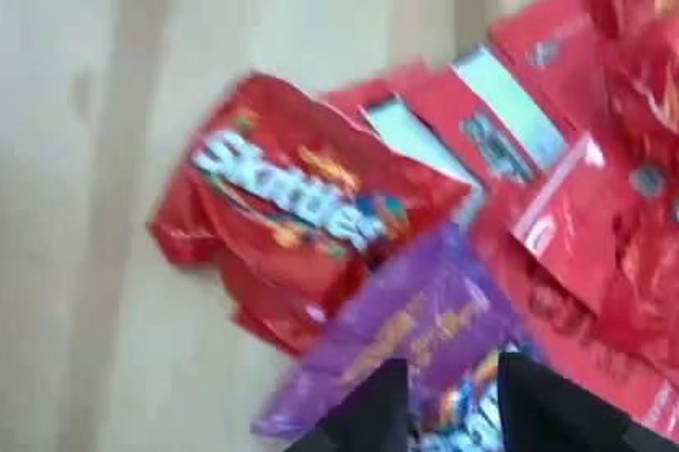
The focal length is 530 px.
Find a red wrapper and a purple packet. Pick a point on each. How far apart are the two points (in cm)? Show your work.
Red wrapper: pixel (296, 198), depth: about 14.6 cm
Purple packet: pixel (430, 315), depth: about 13.4 cm
Gap in the image plane: about 4.8 cm
Depth gap = 14.6 - 13.4 = 1.2 cm
Total distance = sqrt(gap in the image plane^2 + depth gap^2) = sqrt(4.8^2 + 1.2^2) = 4.9 cm
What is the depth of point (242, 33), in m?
0.17
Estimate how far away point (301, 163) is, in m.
0.15
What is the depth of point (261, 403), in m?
0.15
